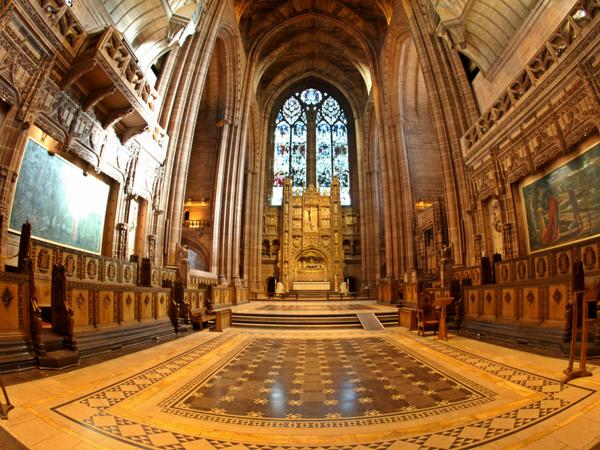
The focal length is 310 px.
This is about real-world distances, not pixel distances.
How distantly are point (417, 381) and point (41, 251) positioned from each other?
7209mm

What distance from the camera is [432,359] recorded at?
5.07m

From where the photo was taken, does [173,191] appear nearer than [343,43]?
Yes

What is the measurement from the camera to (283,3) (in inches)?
888

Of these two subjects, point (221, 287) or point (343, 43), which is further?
point (343, 43)

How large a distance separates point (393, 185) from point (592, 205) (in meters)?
12.0

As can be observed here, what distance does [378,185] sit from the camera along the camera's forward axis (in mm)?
26035

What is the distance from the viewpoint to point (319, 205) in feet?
88.5

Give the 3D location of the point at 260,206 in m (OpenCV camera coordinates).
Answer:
(-3.26, -1.54, 26.26)

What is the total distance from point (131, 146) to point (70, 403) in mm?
8807

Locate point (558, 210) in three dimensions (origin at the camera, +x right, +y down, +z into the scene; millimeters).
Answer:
(6484, -372, 7519)

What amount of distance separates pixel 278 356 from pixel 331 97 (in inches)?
1167

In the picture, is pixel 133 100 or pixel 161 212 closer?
pixel 133 100

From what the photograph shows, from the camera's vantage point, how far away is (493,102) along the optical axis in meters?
10.2

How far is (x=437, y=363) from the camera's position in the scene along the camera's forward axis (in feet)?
15.7

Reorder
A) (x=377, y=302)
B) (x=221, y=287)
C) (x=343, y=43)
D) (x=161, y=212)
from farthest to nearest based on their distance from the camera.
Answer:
(x=343, y=43)
(x=377, y=302)
(x=221, y=287)
(x=161, y=212)

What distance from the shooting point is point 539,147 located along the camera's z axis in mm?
8011

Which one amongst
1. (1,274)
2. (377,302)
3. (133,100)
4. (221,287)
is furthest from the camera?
(377,302)

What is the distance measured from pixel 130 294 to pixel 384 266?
19.0 metres

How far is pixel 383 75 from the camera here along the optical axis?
67.0ft

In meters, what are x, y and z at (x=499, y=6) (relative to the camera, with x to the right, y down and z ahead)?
(6.16, -6.73, 9.30)

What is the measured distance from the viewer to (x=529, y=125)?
8197 millimetres

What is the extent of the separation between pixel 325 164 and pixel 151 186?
20.4m
